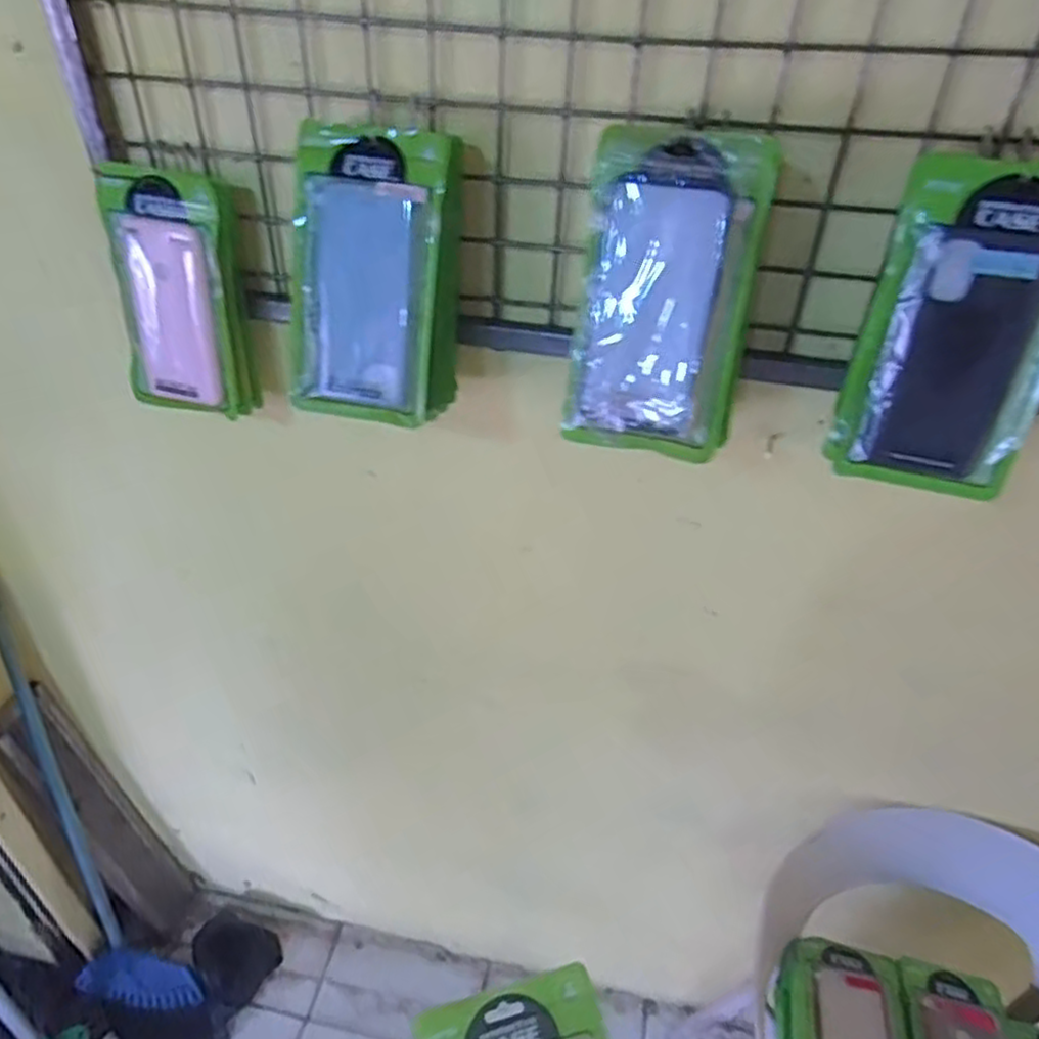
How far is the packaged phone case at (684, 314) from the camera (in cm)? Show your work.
Opposite edges: (697, 129), (639, 450)
True span ≈ 22.0 cm
Span in pixels = √((697 − 639)² + (450 − 129)²) = 326 px
Focal length ≈ 740 px
Distance = focal length × true span ÷ span in pixels = 740 × 22.0 ÷ 326 = 49.9 cm
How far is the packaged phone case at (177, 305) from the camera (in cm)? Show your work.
Opposite edges: (159, 168), (192, 409)
True span ≈ 21.5 cm
Span in pixels = √((192 − 159)² + (409 − 168)²) = 243 px
Distance = focal length × true span ÷ span in pixels = 740 × 21.5 ÷ 243 = 65.5 cm
